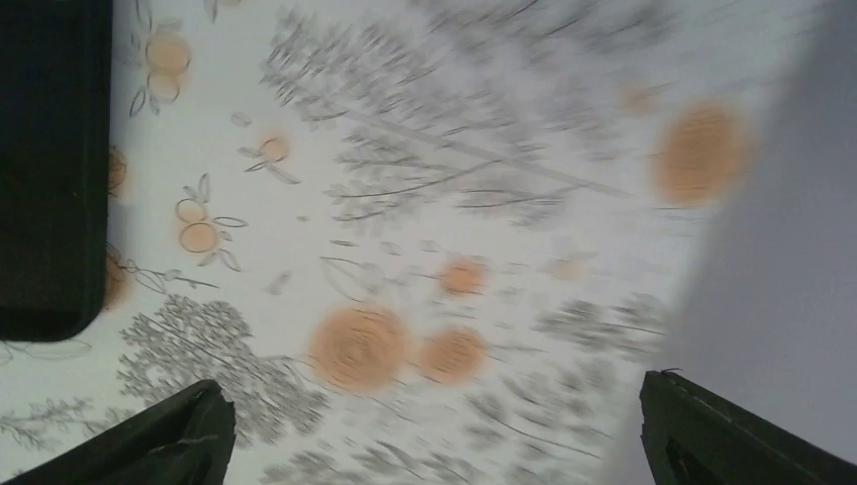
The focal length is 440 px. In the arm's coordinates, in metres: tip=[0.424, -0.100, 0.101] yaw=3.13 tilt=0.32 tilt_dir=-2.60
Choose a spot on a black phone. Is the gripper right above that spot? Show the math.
Black phone: pixel (55, 30)
Going straight down, the gripper lands at: (382, 274)
Gap right in the picture ≈ -0.094 m
Gap up in the picture ≈ 0.087 m
Picture right, in the arm's axes = (cos(yaw), sin(yaw)) = (cos(3.13), sin(3.13)) = (-1.000, 0.012)
Picture up, in the arm's axes = (-sin(yaw), cos(yaw)) = (-0.012, -1.000)
Move = gap right × picture right + gap up × picture up = -0.094 × (-1.000, 0.012) + 0.087 × (-0.012, -1.000) = (0.093, -0.088) m
Goal = tip + move = (0.424, -0.100) + (0.093, -0.088) = (0.517, -0.188) m
Distance to move = √(0.093² + (-0.088)²) = 0.128 m
Lined up (within 0.02 m)? 0.128 ≥ 0.02, so no
